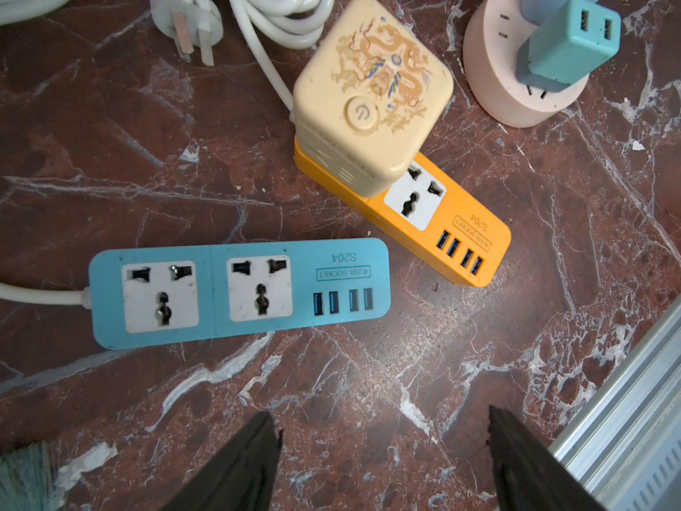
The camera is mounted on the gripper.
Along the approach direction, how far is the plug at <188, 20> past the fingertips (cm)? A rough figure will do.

14 centimeters

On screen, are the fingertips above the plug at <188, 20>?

no

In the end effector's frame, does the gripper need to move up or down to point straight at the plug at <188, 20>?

up

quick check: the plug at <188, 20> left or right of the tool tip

left

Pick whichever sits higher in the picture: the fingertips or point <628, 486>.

the fingertips

